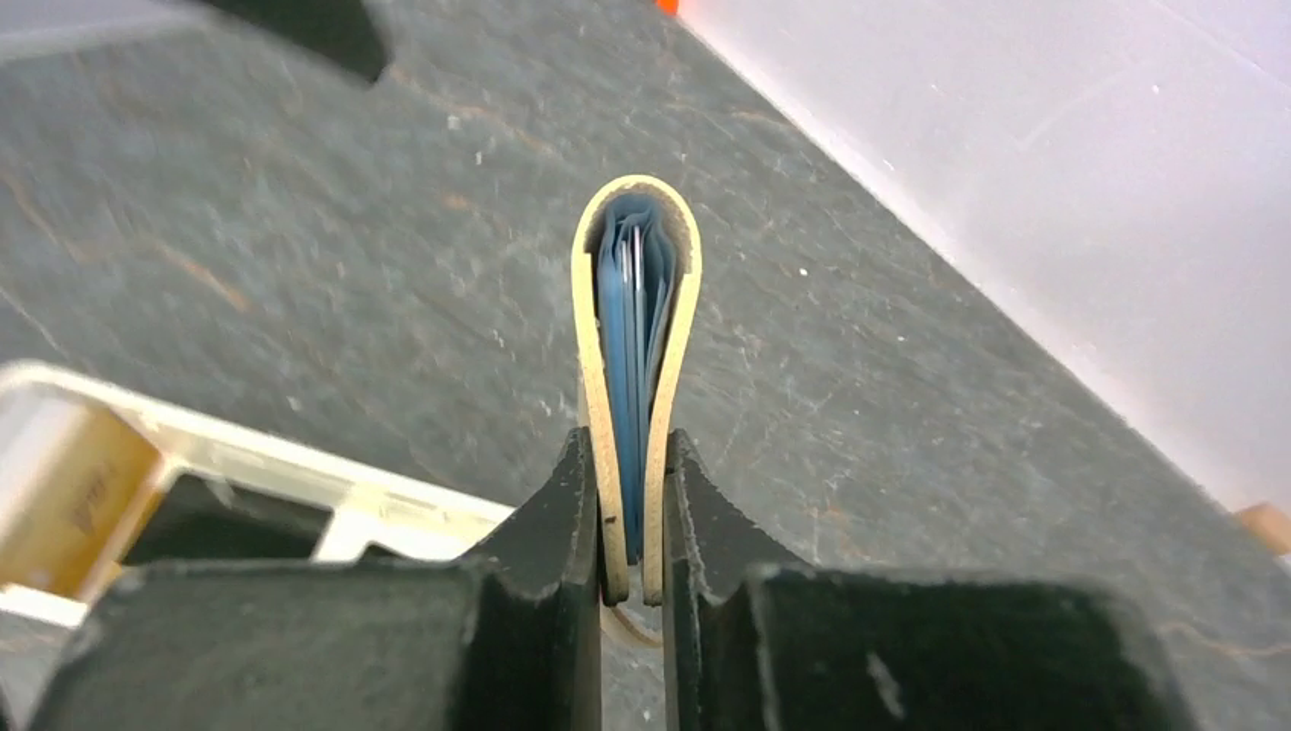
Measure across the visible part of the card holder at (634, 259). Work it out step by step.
Actual span ≈ 6.6 cm
Edge pixels: (636, 175), (636, 564)
Span in pixels = 564 - 175 = 389 px
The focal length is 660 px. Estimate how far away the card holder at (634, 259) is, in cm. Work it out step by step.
Distance from the camera = focal length · actual span / span in pixels = 660 · 6.6 / 389 = 11.2 cm
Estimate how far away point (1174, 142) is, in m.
0.480
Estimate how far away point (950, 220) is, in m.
0.631
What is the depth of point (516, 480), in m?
0.397
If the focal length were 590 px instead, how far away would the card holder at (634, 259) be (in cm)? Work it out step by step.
Distance from the camera = focal length · actual span / span in pixels = 590 · 6.6 / 389 = 10.0 cm
